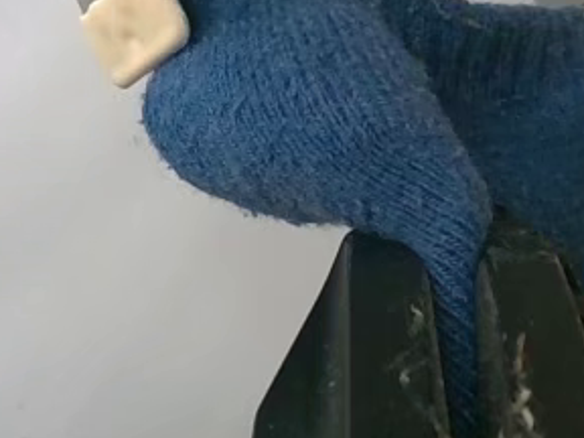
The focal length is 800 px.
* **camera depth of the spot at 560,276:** 72 mm
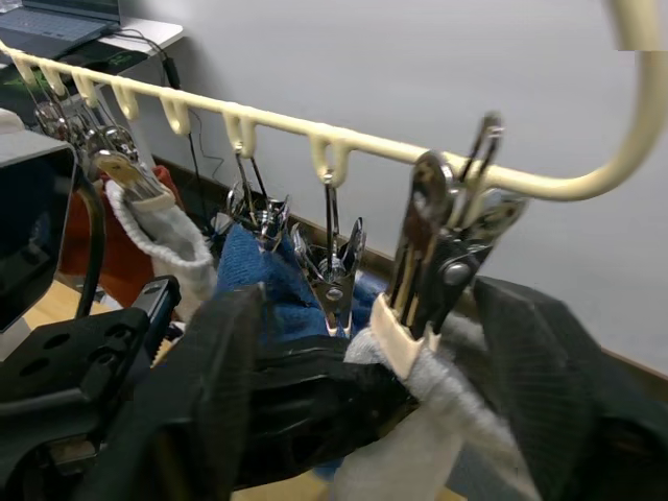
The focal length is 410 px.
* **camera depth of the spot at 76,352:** 101 mm
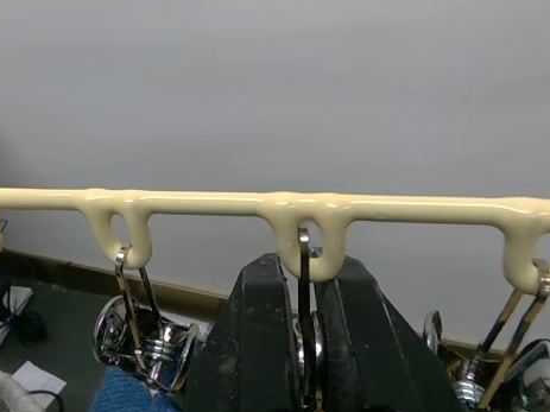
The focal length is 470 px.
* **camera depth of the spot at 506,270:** 83 mm
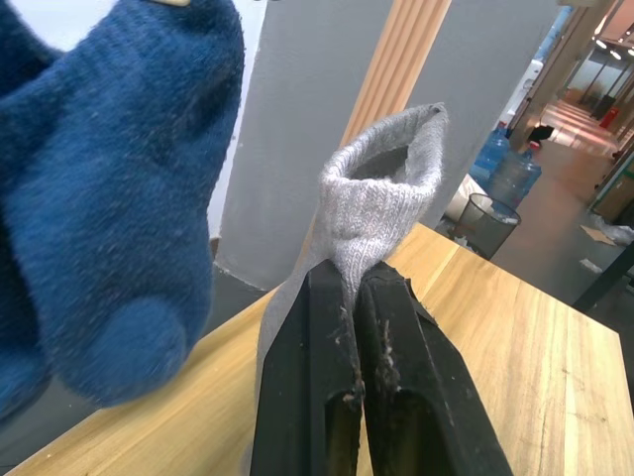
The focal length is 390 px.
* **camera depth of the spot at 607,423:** 298 mm
